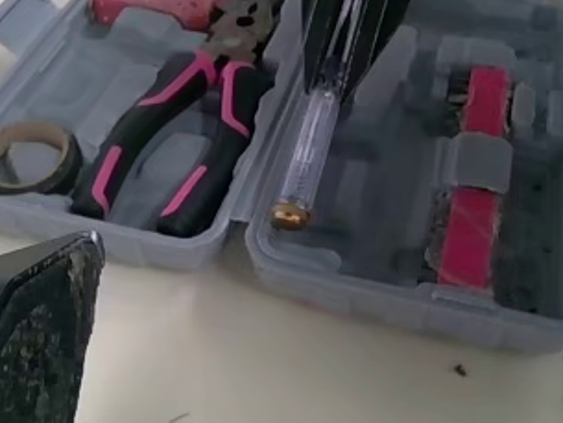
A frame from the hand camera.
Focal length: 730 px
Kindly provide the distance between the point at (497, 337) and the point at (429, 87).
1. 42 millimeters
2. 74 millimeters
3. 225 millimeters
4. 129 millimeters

4

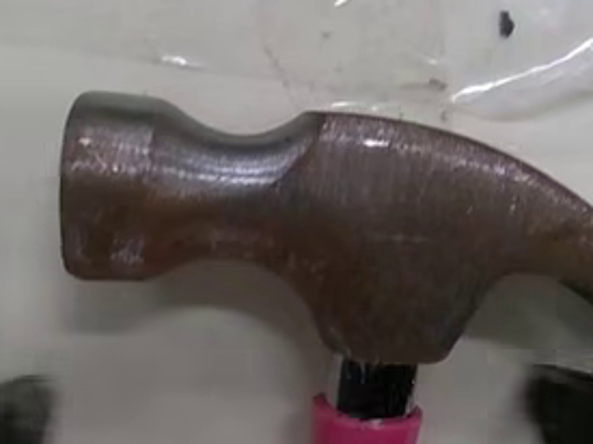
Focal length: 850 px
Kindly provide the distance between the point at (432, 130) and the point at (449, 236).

11 millimeters

